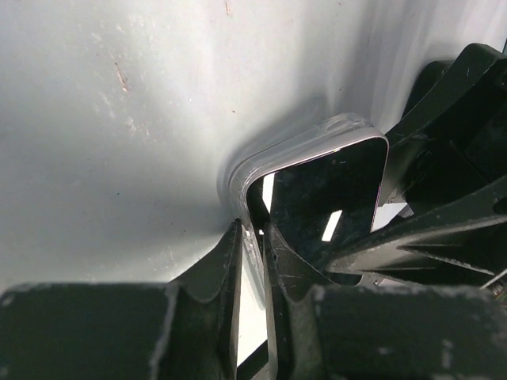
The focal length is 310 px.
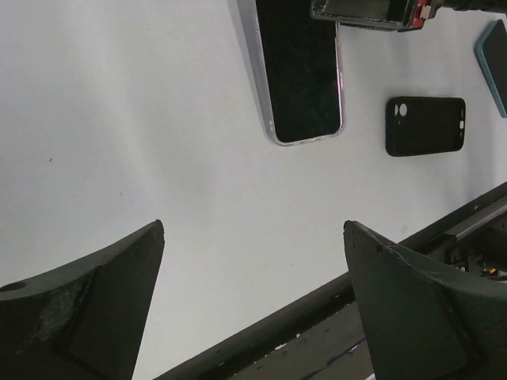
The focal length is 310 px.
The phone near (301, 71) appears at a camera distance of 12.4 inches.
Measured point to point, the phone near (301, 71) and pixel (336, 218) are 6.7 inches apart.
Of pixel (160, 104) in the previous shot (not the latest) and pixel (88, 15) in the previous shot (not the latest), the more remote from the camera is pixel (160, 104) in the previous shot (not the latest).
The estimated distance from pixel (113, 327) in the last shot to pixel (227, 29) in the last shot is 10.6 inches.
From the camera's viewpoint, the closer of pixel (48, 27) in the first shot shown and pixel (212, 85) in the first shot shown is pixel (48, 27) in the first shot shown.
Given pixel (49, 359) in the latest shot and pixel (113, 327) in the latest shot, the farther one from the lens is pixel (113, 327) in the latest shot.
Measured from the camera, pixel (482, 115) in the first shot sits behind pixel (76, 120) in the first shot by 3.2 inches.
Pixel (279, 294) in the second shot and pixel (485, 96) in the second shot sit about 17.7 inches from each other.
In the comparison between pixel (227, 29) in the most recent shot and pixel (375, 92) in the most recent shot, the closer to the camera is pixel (227, 29) in the most recent shot.
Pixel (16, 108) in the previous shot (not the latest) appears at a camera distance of 2.9 inches.
